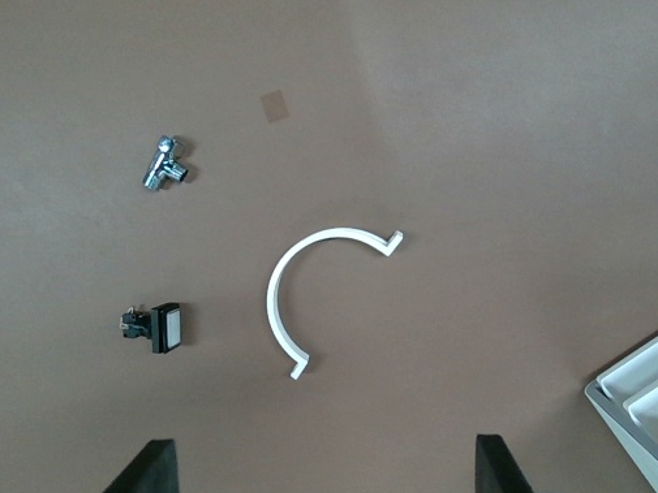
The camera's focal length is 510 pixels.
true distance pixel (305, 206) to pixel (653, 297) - 16 inches
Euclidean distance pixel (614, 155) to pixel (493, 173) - 5 inches
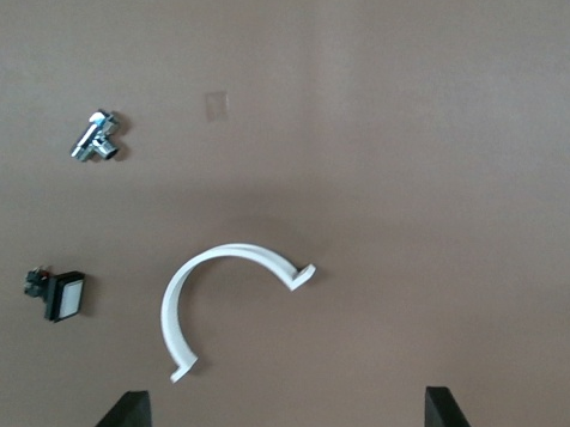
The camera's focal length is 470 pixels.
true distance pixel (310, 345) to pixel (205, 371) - 5 inches
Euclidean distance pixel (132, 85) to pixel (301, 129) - 7 inches
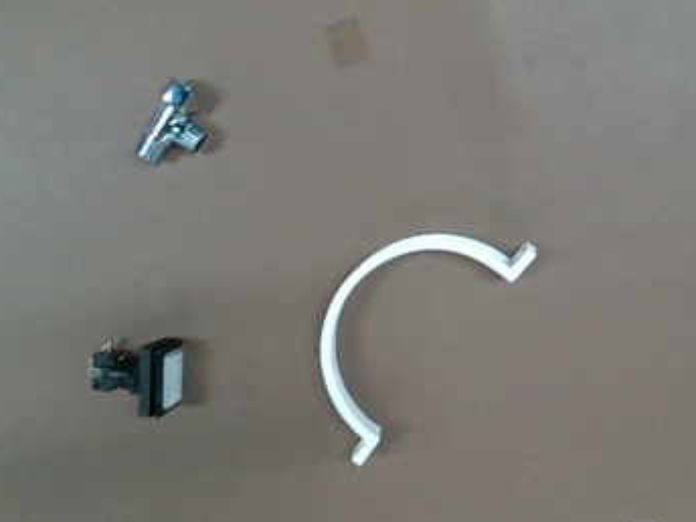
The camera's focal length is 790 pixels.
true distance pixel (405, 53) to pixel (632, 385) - 11 inches
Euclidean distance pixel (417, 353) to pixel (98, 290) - 9 inches
